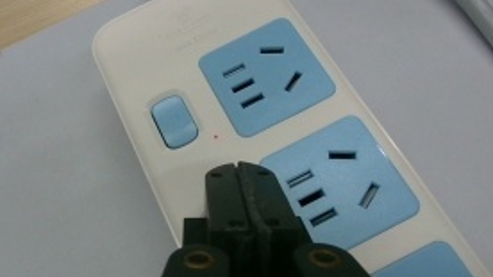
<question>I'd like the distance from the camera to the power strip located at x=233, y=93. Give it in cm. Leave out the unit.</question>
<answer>12.5</answer>
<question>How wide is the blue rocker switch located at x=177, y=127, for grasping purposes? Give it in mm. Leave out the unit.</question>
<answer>11</answer>
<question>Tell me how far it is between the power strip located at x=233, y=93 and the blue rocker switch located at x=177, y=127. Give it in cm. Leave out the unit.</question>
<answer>2.1</answer>
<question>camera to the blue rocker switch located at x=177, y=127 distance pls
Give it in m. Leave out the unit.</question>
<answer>0.125</answer>
